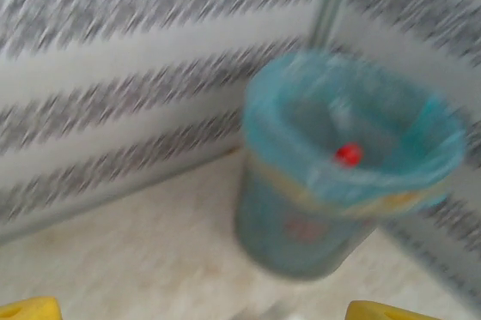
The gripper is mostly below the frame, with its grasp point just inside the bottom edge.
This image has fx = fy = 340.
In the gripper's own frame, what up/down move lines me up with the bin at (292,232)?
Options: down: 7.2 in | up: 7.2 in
down: 7.2 in

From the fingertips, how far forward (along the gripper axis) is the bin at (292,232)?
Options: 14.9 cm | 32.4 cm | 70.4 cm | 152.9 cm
32.4 cm

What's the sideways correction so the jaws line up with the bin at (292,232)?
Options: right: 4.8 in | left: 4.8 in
right: 4.8 in

